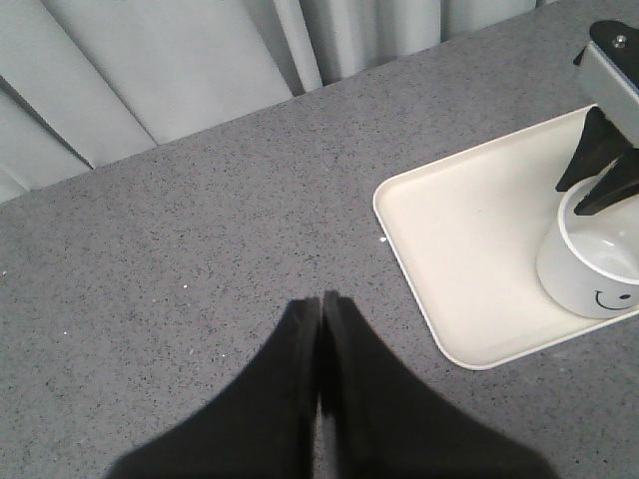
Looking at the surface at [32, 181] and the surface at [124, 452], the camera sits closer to the surface at [124, 452].
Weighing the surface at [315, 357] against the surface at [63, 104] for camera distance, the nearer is the surface at [315, 357].
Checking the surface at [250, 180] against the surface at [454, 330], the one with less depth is the surface at [454, 330].
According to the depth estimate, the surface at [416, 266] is 0.48 m from the camera.
